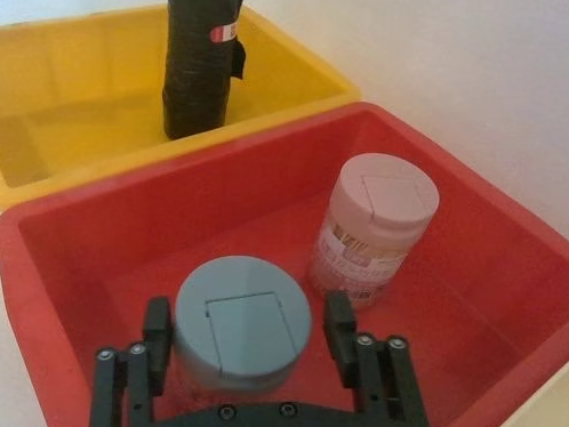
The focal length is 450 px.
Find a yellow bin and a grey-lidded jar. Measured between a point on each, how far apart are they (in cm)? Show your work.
Yellow bin: at (72, 90), depth ≈ 34.8 cm
Grey-lidded jar: at (242, 323), depth ≈ 16.2 cm
Difference in the image plane ≈ 18.7 cm
Depth difference = 34.8 - 16.2 = 18.6 cm
Total distance = sqrt(difference in the image plane^2 + depth difference^2) = sqrt(18.7^2 + 18.6^2) = 26.4 cm
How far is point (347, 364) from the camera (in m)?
0.150
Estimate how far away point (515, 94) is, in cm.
27.5
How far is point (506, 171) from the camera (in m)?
0.294
